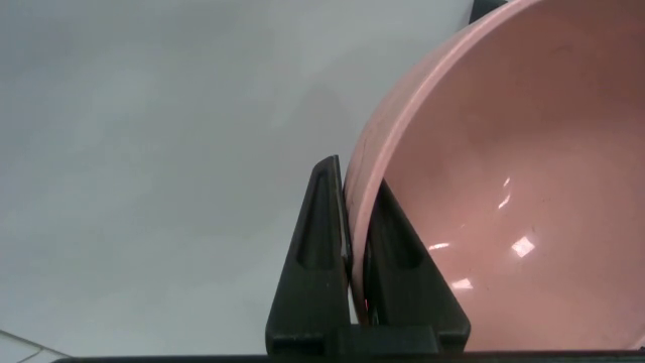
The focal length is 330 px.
I want the one farther from the camera, pixel (x=152, y=202) or pixel (x=159, y=284).
=> Pixel (x=159, y=284)
I want the one farther from the camera, pixel (x=607, y=249) or pixel (x=374, y=51).
=> Pixel (x=374, y=51)
I want the one farther from the camera, pixel (x=371, y=89) or pixel (x=106, y=204).
=> Pixel (x=371, y=89)
How far back from the lens is pixel (x=556, y=331)? (Unit: cm)
=> 13.8 cm
Can you estimate how far pixel (x=374, y=51) is from pixel (x=152, y=202)? (Unit: cm)
=> 15.4 cm
